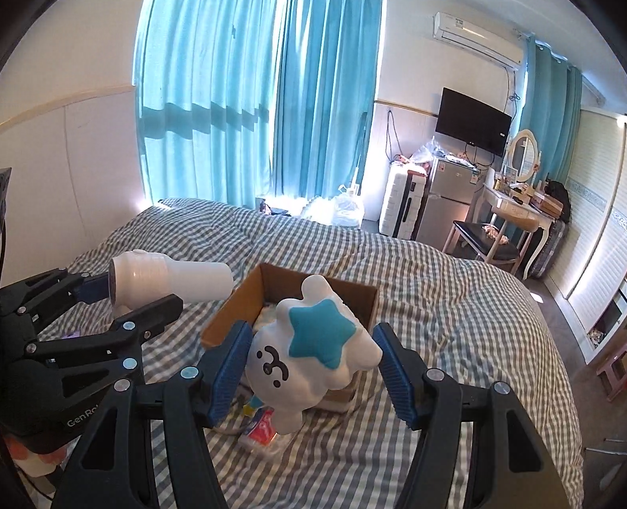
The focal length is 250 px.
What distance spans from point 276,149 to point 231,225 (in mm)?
1776

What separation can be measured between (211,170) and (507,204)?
7.385ft

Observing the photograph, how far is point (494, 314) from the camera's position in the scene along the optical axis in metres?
0.446

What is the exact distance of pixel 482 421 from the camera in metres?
0.050

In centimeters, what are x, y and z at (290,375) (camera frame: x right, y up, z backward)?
(-0.9, -4.8, -8.9)

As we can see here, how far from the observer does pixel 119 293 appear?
0.364 ft

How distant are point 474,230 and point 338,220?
1.017 metres

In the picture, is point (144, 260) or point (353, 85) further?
point (353, 85)

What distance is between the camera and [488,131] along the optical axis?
158.0cm

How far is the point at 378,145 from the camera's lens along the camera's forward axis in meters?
2.045

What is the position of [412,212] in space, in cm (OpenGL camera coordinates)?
(79.5, 34.2, -185.1)

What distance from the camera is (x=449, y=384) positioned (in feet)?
0.202

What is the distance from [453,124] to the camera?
1664 millimetres

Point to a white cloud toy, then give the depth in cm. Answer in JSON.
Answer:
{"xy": [313, 357], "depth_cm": 9.0}

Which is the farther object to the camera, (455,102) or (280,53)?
(280,53)

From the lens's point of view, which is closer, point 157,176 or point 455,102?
point 157,176

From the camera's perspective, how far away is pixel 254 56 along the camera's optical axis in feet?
4.530

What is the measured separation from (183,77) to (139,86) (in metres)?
0.347
